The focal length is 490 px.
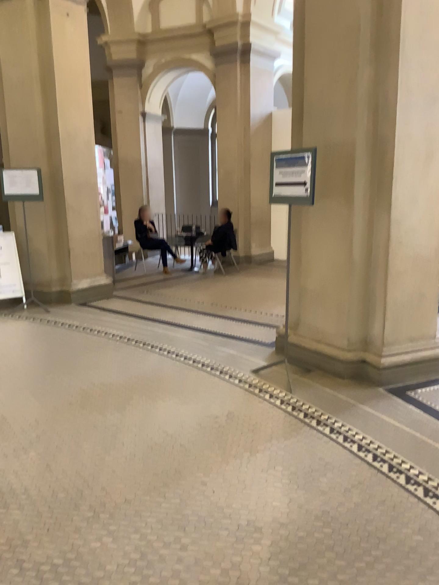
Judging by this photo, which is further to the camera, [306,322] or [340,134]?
[306,322]

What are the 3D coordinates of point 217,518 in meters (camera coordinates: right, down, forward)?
(-0.02, 1.08, 2.30)

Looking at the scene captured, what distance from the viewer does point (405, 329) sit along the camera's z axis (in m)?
3.90

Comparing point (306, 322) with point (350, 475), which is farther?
point (306, 322)

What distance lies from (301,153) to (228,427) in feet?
6.65

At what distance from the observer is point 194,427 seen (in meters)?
3.17

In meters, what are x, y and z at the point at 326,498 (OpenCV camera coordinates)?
(0.53, 1.04, 2.43)

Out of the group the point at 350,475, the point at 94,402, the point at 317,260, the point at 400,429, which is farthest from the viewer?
the point at 317,260

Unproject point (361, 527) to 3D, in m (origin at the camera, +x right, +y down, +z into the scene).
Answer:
(0.64, 1.08, 2.22)

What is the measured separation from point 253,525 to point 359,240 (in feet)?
7.83

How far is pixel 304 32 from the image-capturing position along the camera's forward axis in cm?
391

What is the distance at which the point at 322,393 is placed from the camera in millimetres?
3676

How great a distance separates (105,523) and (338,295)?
2.54 meters

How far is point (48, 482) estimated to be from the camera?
8.50 ft

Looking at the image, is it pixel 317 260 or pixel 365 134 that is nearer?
pixel 365 134

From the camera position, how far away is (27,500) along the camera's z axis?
2447 millimetres

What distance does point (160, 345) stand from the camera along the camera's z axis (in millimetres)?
4812

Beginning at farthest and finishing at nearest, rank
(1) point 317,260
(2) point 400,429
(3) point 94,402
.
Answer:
(1) point 317,260 > (3) point 94,402 > (2) point 400,429

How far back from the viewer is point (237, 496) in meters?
2.46

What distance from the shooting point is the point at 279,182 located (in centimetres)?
356

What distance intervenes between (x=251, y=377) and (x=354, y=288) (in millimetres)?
1109

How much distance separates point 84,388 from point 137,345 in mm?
1076

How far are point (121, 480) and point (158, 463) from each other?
0.77 ft
